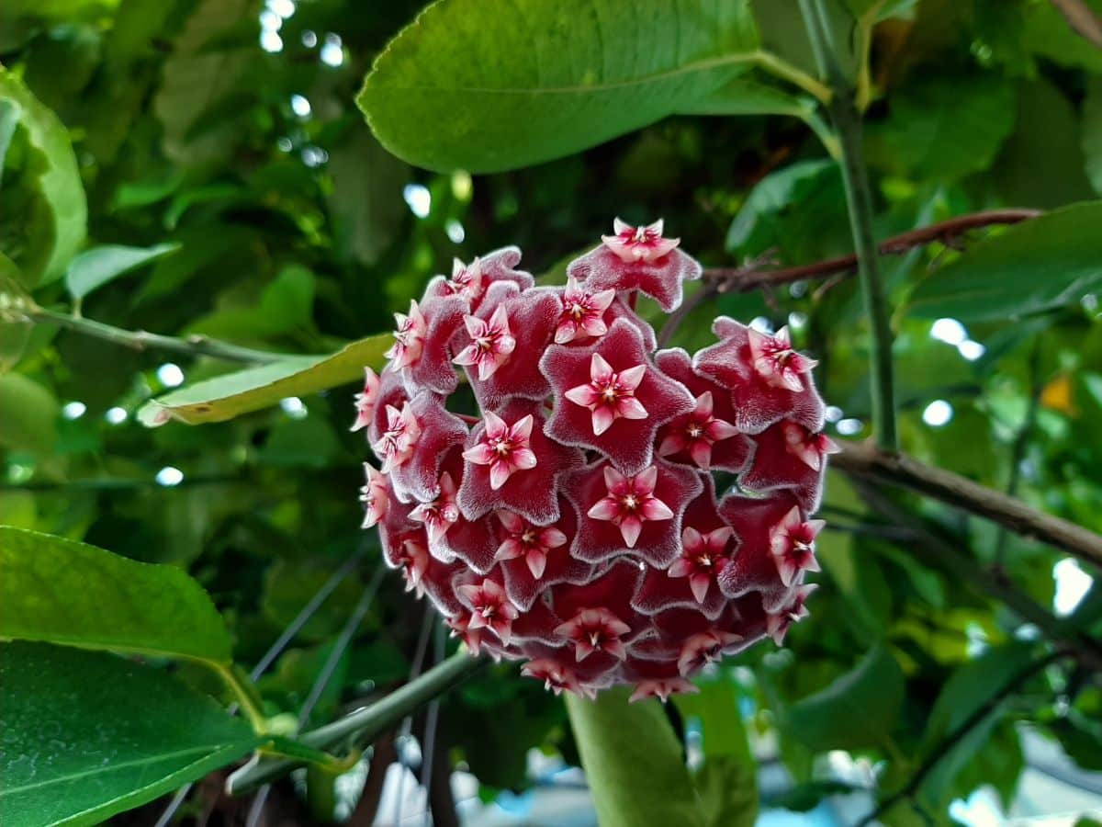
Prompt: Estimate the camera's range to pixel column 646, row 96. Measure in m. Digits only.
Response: 0.220

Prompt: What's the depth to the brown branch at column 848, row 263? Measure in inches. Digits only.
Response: 9.6

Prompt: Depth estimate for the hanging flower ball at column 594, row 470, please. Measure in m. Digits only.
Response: 0.191

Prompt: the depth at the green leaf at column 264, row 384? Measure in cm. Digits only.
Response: 20.9

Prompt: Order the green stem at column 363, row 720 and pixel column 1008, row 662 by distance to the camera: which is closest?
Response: green stem at column 363, row 720

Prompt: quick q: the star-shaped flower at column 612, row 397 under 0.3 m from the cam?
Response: yep

